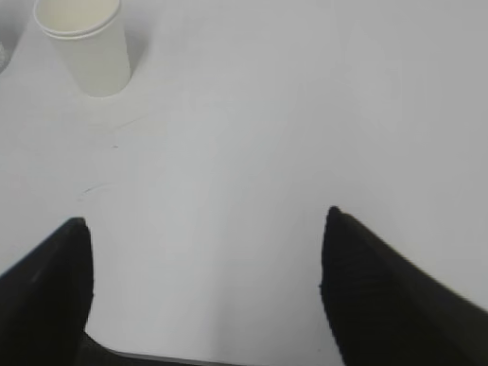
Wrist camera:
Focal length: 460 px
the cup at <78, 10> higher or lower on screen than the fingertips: higher
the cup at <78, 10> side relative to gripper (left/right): left
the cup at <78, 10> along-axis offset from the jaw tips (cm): 32
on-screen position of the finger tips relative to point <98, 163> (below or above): below
